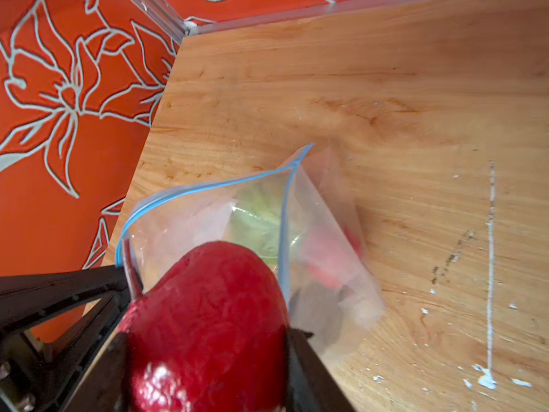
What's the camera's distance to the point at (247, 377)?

Approx. 0.084 m.

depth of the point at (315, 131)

Approx. 0.436 m.

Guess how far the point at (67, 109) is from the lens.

Approx. 0.501 m.

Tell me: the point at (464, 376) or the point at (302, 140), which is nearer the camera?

The point at (464, 376).

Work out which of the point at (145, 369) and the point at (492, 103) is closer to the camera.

The point at (145, 369).

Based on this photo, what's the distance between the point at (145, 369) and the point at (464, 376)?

Approx. 0.326 m.

